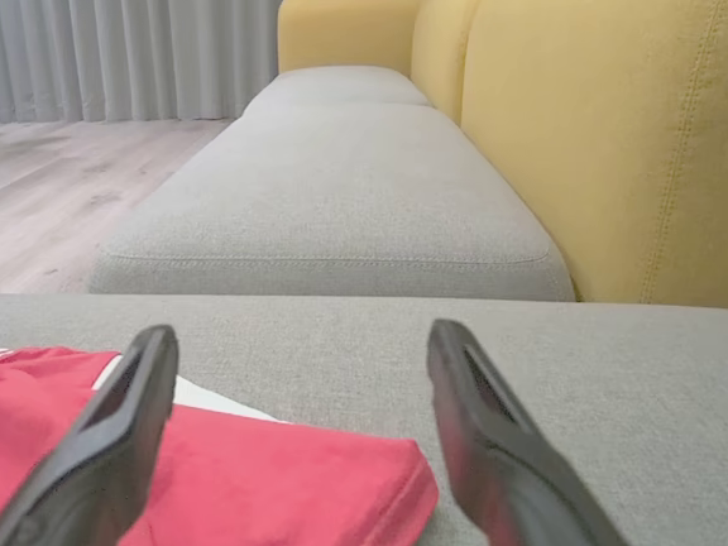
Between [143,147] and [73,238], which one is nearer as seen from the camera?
[73,238]

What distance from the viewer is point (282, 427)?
0.880ft

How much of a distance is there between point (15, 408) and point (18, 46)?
410.6 centimetres

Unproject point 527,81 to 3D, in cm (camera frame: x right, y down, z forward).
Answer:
(25.2, -29.8, 101.4)

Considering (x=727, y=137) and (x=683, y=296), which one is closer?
(x=727, y=137)

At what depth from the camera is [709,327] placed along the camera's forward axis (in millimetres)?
458

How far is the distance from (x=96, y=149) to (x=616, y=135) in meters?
2.78

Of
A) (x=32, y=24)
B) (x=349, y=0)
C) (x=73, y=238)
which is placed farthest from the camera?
(x=32, y=24)

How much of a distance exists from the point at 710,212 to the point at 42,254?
153.3 cm

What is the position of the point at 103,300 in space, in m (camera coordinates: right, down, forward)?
(-0.207, 0.021, 0.475)

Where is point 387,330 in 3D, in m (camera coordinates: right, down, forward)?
(0.015, 0.038, 0.418)

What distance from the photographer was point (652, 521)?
0.27 meters

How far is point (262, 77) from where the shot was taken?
146.14 inches

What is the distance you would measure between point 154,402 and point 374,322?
34.3 centimetres

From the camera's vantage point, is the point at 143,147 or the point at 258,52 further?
the point at 258,52

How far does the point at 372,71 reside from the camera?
249.5 cm

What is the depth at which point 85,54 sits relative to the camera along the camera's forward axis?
3.61 m

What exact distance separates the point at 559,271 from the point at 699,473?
0.43 metres

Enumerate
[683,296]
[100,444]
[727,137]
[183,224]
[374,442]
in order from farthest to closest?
[183,224]
[683,296]
[727,137]
[374,442]
[100,444]

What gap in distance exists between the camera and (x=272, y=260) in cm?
67.4

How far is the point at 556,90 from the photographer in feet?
2.85

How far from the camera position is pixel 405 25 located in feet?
9.04

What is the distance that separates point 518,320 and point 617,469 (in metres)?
0.17
